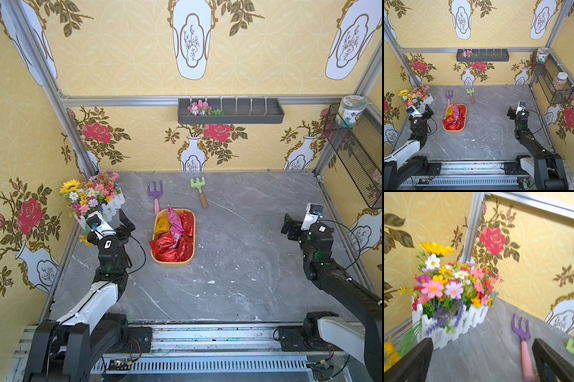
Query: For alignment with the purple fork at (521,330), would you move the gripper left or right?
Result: To line up with the purple fork at (521,330), the gripper must shift right.
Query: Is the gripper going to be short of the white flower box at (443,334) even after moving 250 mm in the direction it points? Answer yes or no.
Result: no
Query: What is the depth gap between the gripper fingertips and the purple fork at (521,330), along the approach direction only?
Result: Counting only the direction the gripper points, the purple fork at (521,330) is ahead of the jaw tips by 219 mm.
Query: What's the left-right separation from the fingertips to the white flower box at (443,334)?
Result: To be in line with the white flower box at (443,334), the fingertips should slide 87 mm left.
